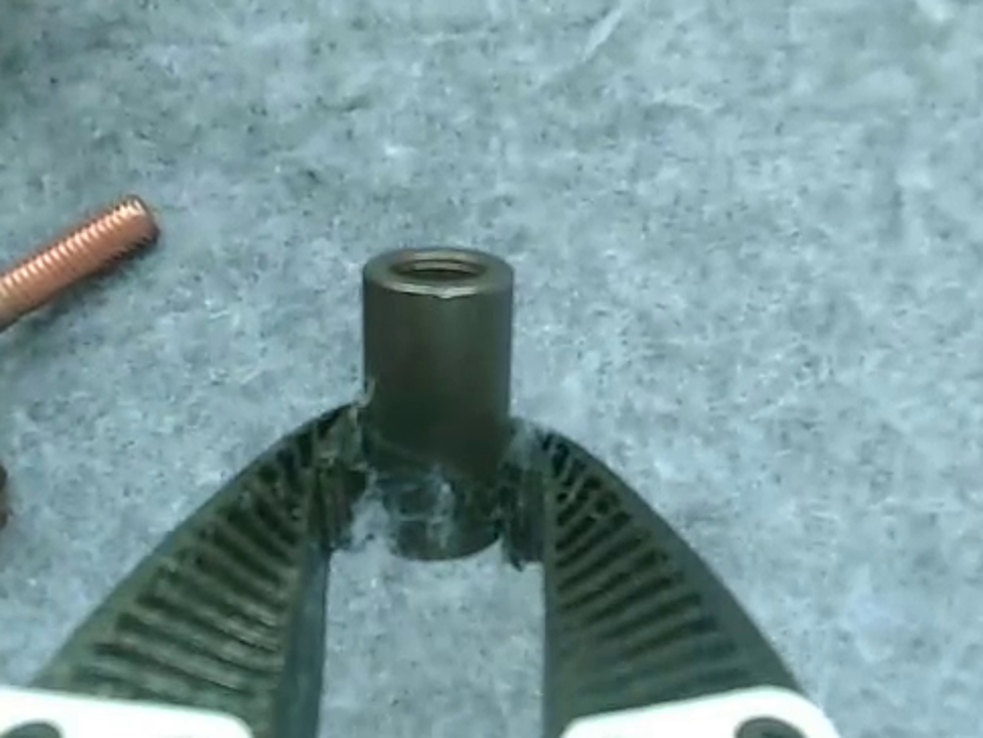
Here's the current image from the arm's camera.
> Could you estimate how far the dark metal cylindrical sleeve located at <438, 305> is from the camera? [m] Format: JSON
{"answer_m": 0.11}
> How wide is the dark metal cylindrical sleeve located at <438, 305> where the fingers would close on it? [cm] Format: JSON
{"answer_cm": 2}
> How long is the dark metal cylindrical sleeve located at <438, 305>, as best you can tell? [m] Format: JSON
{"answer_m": 0.04}
